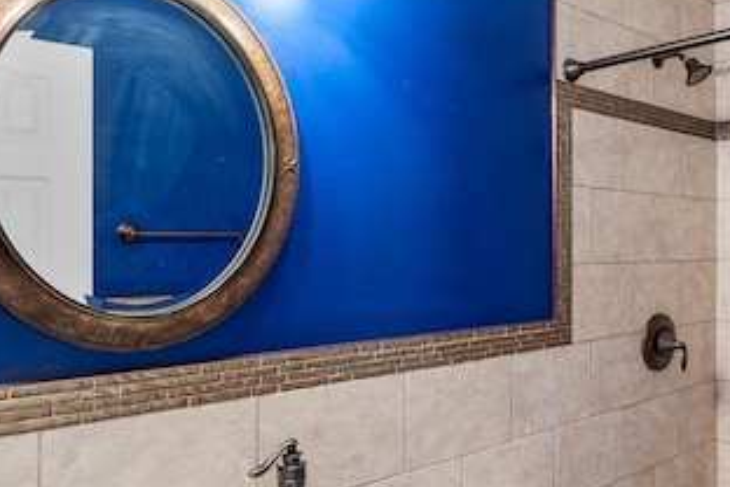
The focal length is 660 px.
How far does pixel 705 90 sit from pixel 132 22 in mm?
1989

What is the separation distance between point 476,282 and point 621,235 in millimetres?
631

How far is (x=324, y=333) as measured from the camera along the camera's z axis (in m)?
1.45

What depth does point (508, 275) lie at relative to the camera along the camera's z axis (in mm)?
1741

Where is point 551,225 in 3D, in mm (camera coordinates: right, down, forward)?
(542, -49, 1831)

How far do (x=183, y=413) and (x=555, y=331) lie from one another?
3.35 feet

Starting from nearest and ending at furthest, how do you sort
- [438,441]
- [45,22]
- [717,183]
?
1. [45,22]
2. [438,441]
3. [717,183]

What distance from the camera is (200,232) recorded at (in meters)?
1.33

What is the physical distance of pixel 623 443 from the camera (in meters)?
1.97

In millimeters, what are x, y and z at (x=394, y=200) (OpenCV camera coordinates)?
(81, -97, 1553)

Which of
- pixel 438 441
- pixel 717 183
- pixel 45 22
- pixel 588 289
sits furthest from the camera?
pixel 717 183

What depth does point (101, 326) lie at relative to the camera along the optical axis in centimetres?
122

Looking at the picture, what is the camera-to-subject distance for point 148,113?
1.30m

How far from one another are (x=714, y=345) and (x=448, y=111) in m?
1.48

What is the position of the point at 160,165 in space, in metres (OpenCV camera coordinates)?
(-0.35, -0.14, 1.31)

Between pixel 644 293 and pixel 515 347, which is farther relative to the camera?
pixel 644 293

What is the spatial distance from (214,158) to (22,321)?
42 cm

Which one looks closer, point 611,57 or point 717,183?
point 611,57

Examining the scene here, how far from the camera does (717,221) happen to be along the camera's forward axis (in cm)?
233

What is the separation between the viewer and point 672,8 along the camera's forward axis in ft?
7.30

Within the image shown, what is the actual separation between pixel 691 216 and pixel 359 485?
1569 millimetres

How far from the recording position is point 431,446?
5.15 feet

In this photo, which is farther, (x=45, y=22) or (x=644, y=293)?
(x=644, y=293)
